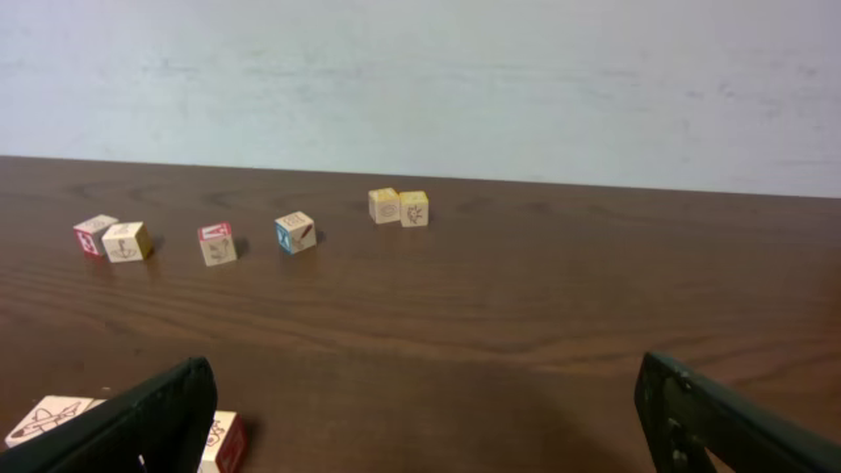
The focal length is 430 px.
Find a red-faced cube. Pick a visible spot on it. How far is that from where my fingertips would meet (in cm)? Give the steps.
Where the fingertips would meet: pixel (415, 391), depth ≈ 9.5 cm
Red-faced cube: pixel (92, 229), depth ≈ 42.0 cm
Ahead = object depth - fingertip depth = 42.0 - 9.5 = 32.5 cm
Right of the fingertips ≈ -32.2 cm
Down from the fingertips ≈ -4.0 cm
Straight-line distance = √(ahead² + right² + down²) = √(32.5² + (-32.2)² + (-4.0)²) = 45.9 cm
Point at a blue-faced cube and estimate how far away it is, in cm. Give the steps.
Location: (296, 225)
Opposite edges: (290, 214), (302, 249)
Size in pixels = √((302 - 290)² + (249 - 214)²) = 37 px
Actual size ≈ 3.7 cm
Distance from the camera = focal length × actual size / size in pixels = 430 × 3.7 / 37 = 43.0 cm
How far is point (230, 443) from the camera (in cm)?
23.8
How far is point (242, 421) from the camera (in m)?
0.272
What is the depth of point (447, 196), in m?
0.555
